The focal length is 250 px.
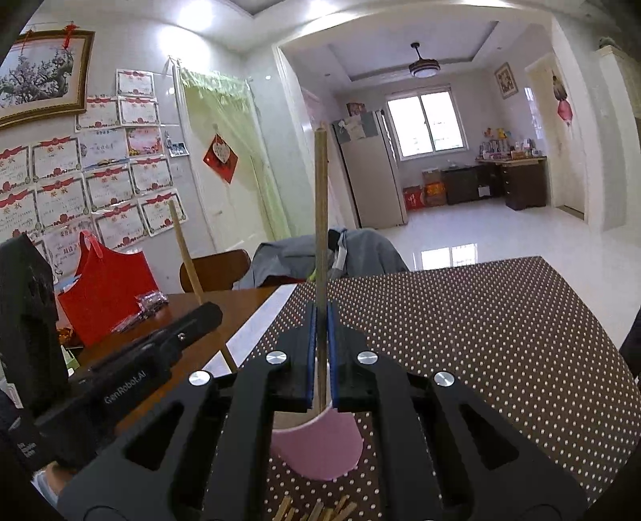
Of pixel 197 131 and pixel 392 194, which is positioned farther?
pixel 392 194

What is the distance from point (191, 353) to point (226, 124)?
158.2 cm

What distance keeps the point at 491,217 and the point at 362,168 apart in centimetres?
177.8

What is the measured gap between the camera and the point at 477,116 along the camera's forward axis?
9.206 feet

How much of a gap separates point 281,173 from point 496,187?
10.326 ft

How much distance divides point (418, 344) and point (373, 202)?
3038mm

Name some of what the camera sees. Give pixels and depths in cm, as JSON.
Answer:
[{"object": "brown dotted placemat", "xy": [481, 341], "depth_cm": 24.9}]

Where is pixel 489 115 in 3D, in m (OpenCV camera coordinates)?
(2.558, -2.056, 2.716)

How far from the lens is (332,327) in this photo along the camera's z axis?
0.09 m

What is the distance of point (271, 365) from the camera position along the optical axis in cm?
6.8

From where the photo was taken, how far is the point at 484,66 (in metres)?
2.33

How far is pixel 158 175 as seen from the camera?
1.01 meters

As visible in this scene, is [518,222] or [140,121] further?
[518,222]

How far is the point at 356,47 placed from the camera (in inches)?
76.71

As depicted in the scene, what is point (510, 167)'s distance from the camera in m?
2.31

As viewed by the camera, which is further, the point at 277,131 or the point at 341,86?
the point at 341,86

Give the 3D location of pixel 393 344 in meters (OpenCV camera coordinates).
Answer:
(0.095, 0.124, 0.304)

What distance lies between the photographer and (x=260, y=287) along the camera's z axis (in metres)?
0.68
